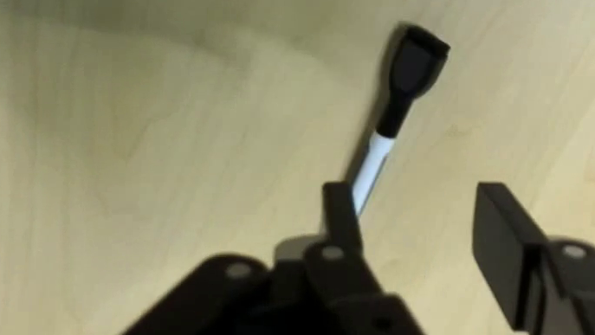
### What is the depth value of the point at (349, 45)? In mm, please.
about 265 mm

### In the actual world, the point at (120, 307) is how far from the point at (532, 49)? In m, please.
about 0.245 m

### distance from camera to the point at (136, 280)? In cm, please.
about 33.6 cm

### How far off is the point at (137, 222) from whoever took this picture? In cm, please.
about 31.4 cm

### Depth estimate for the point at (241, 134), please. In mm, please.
about 288 mm

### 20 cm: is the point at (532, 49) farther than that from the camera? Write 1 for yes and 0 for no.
1

